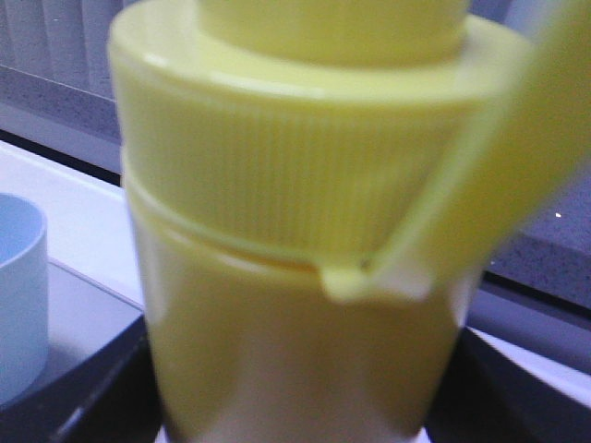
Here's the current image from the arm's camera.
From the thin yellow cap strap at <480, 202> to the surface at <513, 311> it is 34.0 centimetres.
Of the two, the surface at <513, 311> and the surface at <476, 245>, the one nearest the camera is the surface at <476, 245>.
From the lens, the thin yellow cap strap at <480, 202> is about 6.5 centimetres away.
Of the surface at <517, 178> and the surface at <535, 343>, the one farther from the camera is the surface at <535, 343>.
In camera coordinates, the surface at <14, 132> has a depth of 54.5 centimetres.
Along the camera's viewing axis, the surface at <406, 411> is 6.8 centimetres out.
